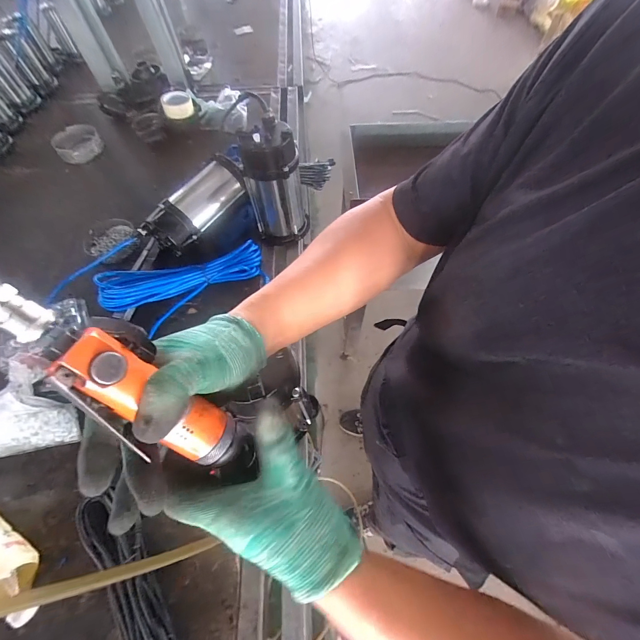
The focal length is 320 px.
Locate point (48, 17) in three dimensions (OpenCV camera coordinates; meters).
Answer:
(-1.110, -1.239, 1.316)

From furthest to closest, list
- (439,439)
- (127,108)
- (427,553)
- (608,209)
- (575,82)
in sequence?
(127,108)
(427,553)
(439,439)
(575,82)
(608,209)

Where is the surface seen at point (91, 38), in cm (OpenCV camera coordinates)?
(-75.8, -93.3, 106.5)

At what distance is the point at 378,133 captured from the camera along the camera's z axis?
1153mm

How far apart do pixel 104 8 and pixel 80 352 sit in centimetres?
247.8

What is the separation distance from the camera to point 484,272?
0.774 ft

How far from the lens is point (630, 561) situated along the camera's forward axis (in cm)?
16.0

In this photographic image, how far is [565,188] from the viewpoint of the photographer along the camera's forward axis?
0.190 metres

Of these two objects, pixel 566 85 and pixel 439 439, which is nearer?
pixel 566 85

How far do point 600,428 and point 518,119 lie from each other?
210 mm

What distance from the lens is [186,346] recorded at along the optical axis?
0.775ft

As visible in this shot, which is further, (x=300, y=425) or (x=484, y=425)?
(x=300, y=425)

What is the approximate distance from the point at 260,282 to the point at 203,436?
0.602 m

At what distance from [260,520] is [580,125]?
0.319 m

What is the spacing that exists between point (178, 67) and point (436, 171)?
4.415ft

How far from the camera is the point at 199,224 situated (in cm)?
78.9

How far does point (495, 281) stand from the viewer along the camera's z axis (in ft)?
0.733

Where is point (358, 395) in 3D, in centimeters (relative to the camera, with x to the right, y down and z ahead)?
(17.8, 35.0, 148.4)

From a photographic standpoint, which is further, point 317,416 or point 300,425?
point 317,416

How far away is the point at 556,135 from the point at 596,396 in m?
0.160

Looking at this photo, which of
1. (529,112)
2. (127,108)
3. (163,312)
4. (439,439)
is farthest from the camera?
(127,108)

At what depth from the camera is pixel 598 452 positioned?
16.4cm

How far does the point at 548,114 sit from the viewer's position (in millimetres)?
209
